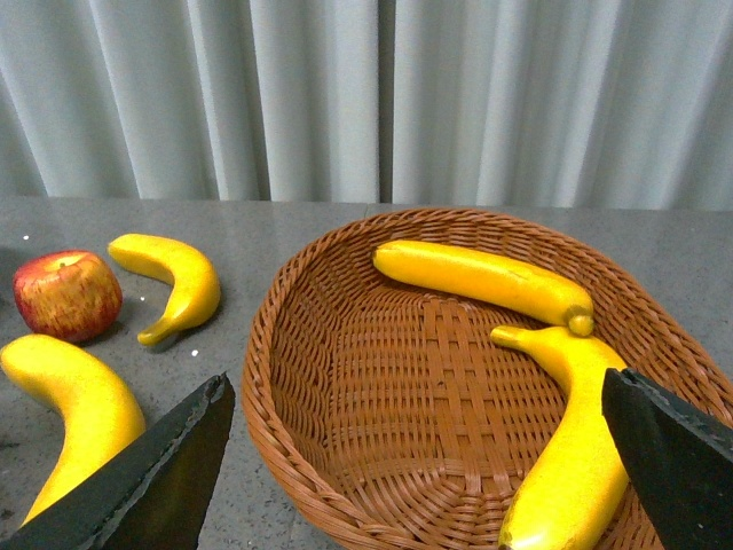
range to the wicker basket at x=344, y=344 - 343 mm
left or right the wicker basket at x=344, y=344 - left
